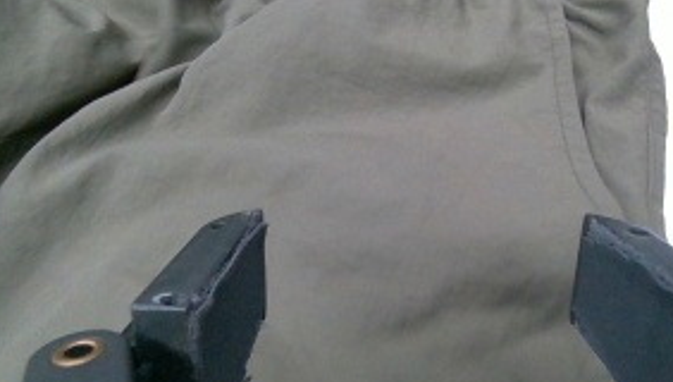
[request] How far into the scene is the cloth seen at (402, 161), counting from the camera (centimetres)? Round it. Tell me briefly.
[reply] The distance from the camera to the cloth seen at (402, 161) is 20 centimetres.
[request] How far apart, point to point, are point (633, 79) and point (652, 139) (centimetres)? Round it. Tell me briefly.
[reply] The vector from point (633, 79) to point (652, 139) has a length of 3 centimetres.
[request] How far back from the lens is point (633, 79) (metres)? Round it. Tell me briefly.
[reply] Along the camera's viewing axis, point (633, 79) is 0.21 metres out.
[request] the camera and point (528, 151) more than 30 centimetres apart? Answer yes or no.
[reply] No.
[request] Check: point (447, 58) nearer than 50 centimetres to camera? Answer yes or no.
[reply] Yes.
